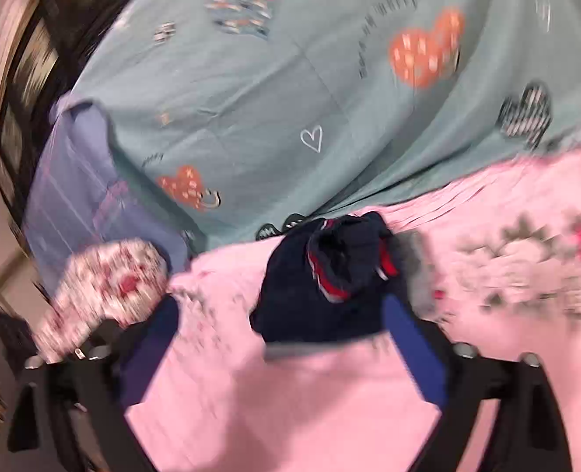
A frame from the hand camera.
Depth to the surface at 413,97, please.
13.8in.
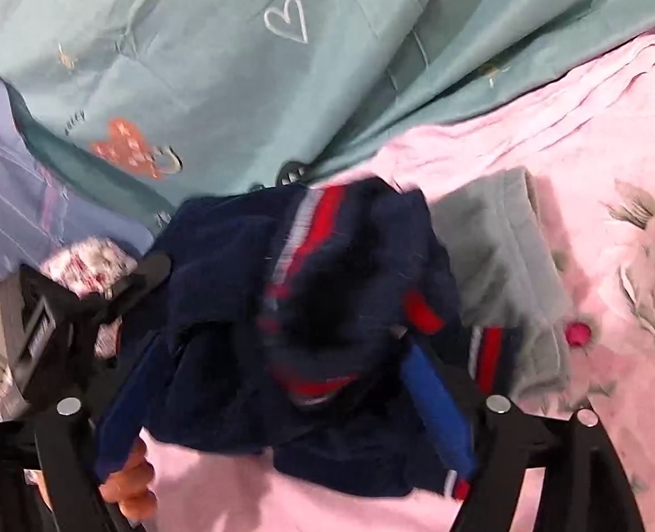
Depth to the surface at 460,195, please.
7.4in.
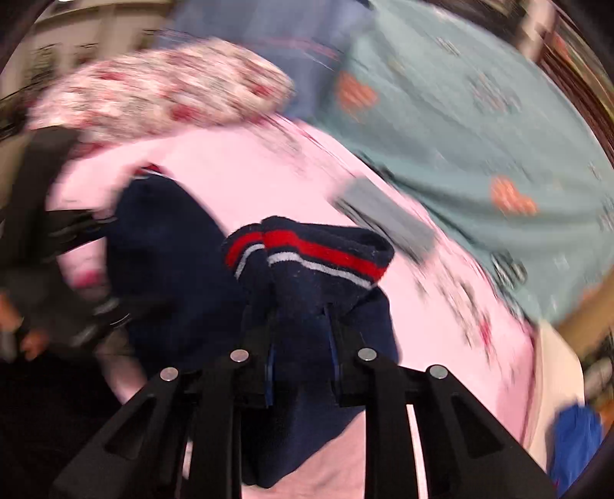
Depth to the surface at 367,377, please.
2.8in.
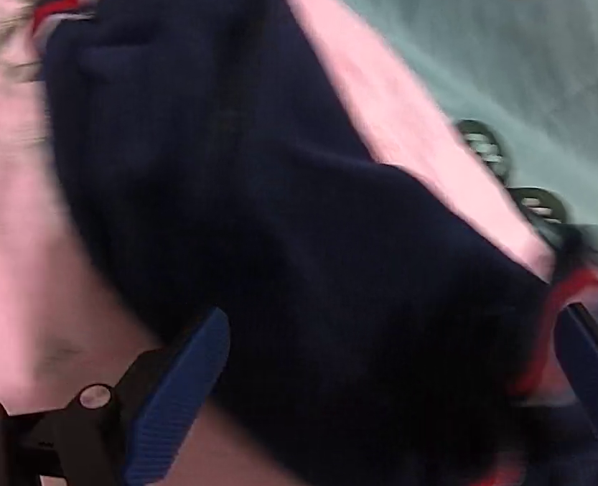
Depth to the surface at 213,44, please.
5.1in.
